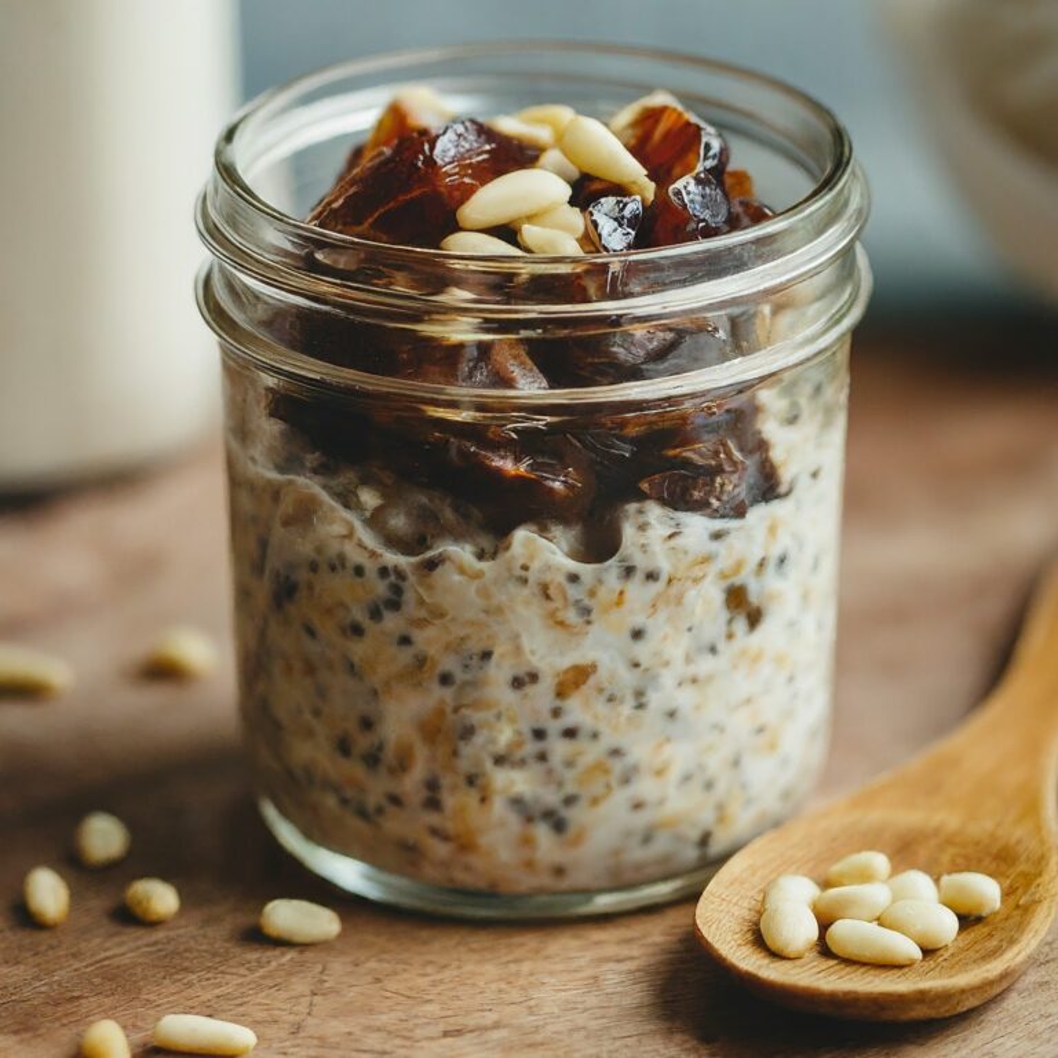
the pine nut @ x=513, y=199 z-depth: 32.4 centimetres
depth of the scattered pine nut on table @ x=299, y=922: 34.4 centimetres
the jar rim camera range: 31.8 centimetres
